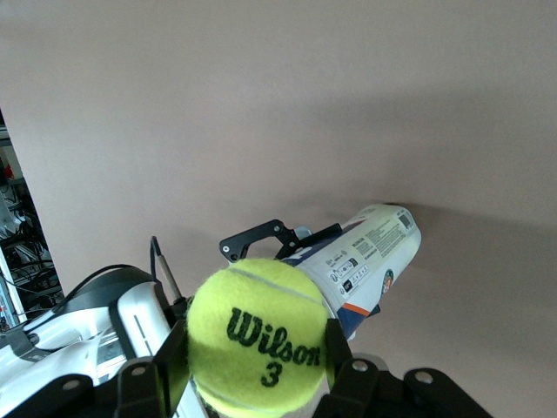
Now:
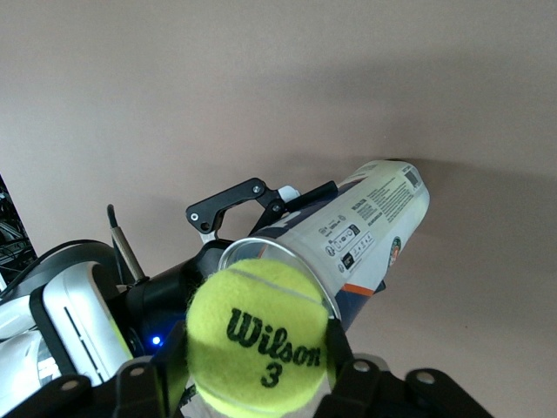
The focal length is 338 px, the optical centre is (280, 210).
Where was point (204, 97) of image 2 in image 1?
[230, 144]
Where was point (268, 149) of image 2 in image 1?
[284, 190]
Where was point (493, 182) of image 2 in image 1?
[474, 225]
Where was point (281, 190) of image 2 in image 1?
[296, 229]
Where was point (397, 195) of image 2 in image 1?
[390, 235]
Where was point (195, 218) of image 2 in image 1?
[226, 250]
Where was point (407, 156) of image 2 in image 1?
[403, 201]
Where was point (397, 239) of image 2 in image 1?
[389, 271]
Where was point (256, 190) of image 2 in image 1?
[276, 229]
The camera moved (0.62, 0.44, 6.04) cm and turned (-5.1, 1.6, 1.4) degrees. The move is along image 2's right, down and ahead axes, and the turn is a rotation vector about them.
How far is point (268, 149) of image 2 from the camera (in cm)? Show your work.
Match in image 1: (284, 190)
Lens distortion: small
With the camera's turn undone = (284, 190) rotated by (5.1, -1.6, -1.4) degrees = (274, 160)
Disparity in y = 160 - 149 = 11 px
Pixels from centre = 160 - 210 = -50 px
Depth = (focal length * move down - pixels from centre * move ahead) / disparity = (338 * 0.44 - (-50) * 6.04) / 11 = (148.72 - (-302)) / 11 = 450.72 / 11 = 41.0 cm
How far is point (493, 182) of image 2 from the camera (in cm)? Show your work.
Match in image 1: (474, 225)
Lens distortion: small
With the camera's turn undone = (474, 225) rotated by (5.1, -1.6, -1.4) degrees = (462, 190)
Disparity in x = 462 - 493 = -31 px
Pixels from centre = 462 - 280 = 182 px
Depth = (focal length * move right - pixels from centre * move ahead) / disparity = (338 * 0.62 - 182 * 6.04) / (-31) = (209.56 - 1099.28) / (-31) = -889.72 / (-31) = 28.7 cm
